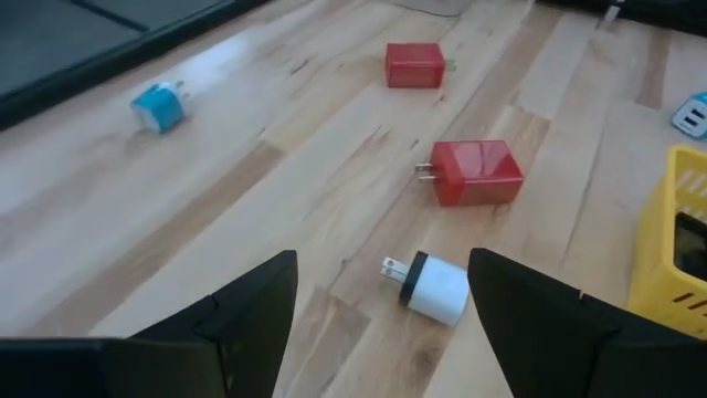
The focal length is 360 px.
Horizontal move in the image needed to bring the small blue plug at 160,107 to the red block at 414,64: right.
Direction to move the gripper sideways, toward the red plug at 475,171: right.
The translation of the white plug at 435,289 that puts it where the small blue plug at 160,107 is, in camera coordinates, is 21.1 centimetres to the left, 12.9 centimetres up and 10.5 centimetres forward.
The vertical direction in the image that takes the gripper away from the red block at 414,64 is down.
the depth move for the red block at 414,64 to reach the white plug at 435,289, relative to the camera, is closer
